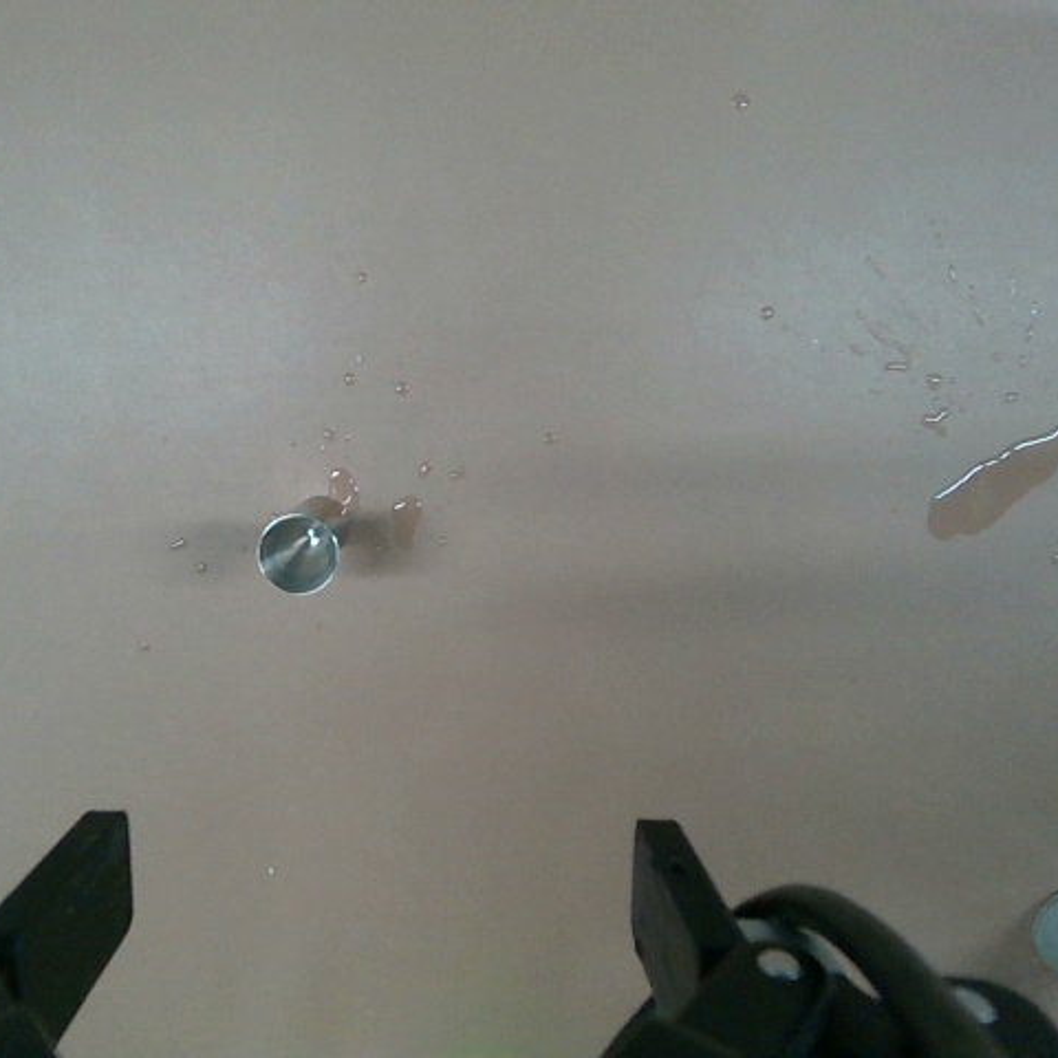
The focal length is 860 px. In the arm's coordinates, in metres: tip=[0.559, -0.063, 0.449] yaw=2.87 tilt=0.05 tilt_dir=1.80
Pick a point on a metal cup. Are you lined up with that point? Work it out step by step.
Metal cup: at (300, 545)
Where the gripper would land: (408, 542)
Offset right in the image ≈ -0.063 m
Offset up in the image ≈ 0.014 m
Image right, in the arm's axes = (cos(yaw), sin(yaw)) = (cos(2.87), sin(2.87)) = (-0.963, 0.268)
Image up, in the arm's axes = (-sin(yaw), cos(yaw)) = (-0.268, -0.963)
Move = offset right × image right + offset up × image up = -0.063 × (-0.963, 0.268) + 0.014 × (-0.268, -0.963) = (0.057, -0.030) m
Goal = tip + move = (0.559, -0.063) + (0.057, -0.030) = (0.616, -0.093) m
Distance to move = √(0.057² + (-0.030)²) = 0.064 m
Lined up (within 0.02 m)? 0.064 ≥ 0.02, so no
